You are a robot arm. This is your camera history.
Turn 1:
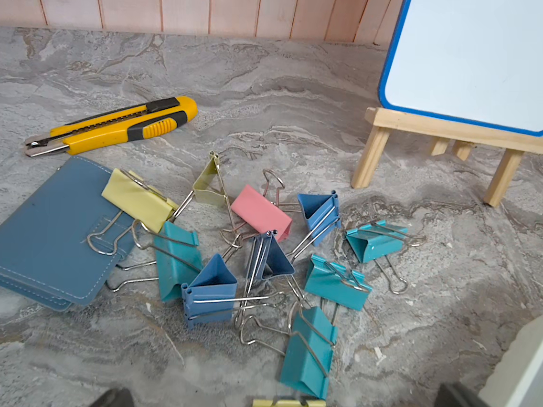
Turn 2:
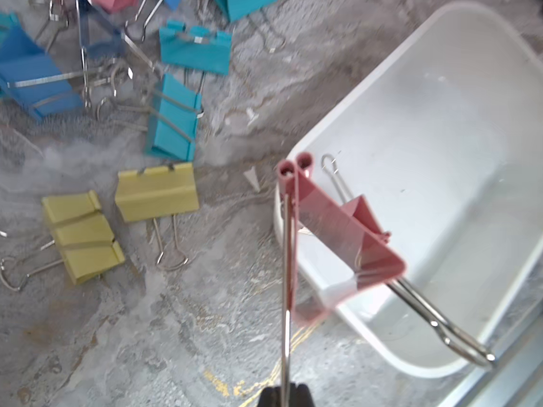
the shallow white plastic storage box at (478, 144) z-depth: 30 centimetres
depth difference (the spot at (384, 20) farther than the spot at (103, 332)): 9 centimetres
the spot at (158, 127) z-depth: 22 centimetres
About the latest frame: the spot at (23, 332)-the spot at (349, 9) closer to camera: The spot at (23, 332)
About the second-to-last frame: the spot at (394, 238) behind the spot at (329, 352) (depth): 7 centimetres
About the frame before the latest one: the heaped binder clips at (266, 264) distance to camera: 23 centimetres
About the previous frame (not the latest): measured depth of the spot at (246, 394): 21 centimetres
